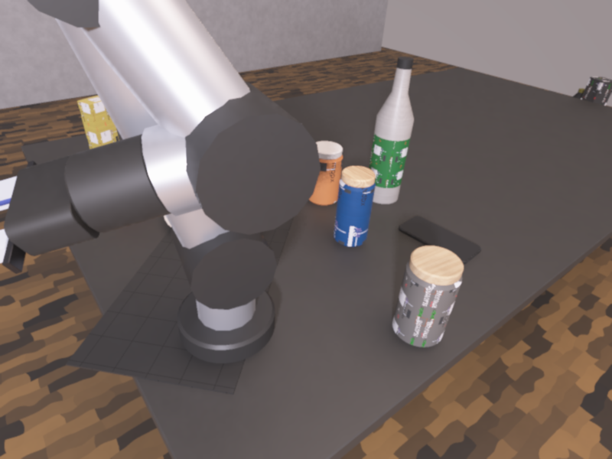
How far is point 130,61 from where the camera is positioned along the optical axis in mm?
301

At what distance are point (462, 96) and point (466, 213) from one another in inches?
37.42

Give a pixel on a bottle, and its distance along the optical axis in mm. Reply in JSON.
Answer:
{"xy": [392, 136], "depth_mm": 829}

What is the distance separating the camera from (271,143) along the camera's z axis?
0.309m

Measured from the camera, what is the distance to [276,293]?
66.5cm

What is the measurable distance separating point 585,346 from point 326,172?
1219 millimetres

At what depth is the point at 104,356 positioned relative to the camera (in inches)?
21.50

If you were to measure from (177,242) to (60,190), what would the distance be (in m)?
0.182

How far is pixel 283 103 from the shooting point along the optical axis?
1469 mm

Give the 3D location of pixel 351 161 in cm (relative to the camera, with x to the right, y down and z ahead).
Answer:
(12.2, -18.4, 109.8)

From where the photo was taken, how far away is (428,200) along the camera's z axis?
94.1 cm

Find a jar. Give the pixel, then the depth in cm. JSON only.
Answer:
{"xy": [427, 295], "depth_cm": 52.9}

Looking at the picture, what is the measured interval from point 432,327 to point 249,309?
0.252 meters

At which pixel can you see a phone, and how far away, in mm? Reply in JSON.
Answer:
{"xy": [439, 238], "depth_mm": 804}

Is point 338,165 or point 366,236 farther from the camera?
point 338,165

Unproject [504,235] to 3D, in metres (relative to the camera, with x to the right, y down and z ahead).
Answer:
(0.408, 0.012, 0.839)

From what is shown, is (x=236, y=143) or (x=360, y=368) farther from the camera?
(x=360, y=368)

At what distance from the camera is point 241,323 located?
0.551 metres

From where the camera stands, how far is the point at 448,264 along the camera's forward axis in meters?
0.533

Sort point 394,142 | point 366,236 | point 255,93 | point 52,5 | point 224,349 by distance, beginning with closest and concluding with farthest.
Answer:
point 52,5 → point 255,93 → point 224,349 → point 366,236 → point 394,142
